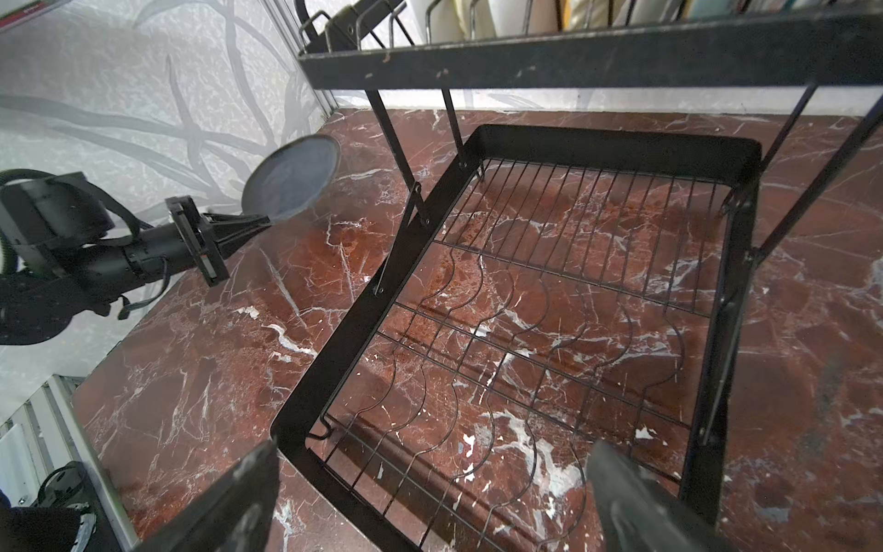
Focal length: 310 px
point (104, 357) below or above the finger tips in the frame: Above.
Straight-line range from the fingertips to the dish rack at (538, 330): 25 centimeters.
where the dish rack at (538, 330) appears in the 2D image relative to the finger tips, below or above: Above.
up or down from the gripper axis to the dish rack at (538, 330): Down.
